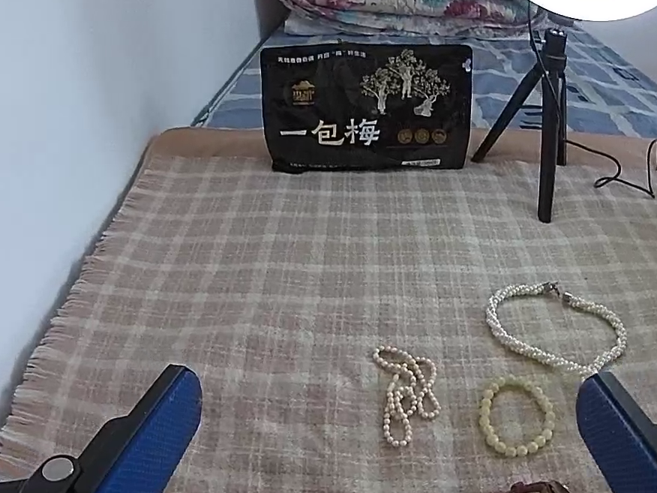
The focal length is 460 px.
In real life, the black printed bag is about 0.233m long.
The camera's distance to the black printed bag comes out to 0.495m.
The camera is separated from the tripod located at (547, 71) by 0.444m.
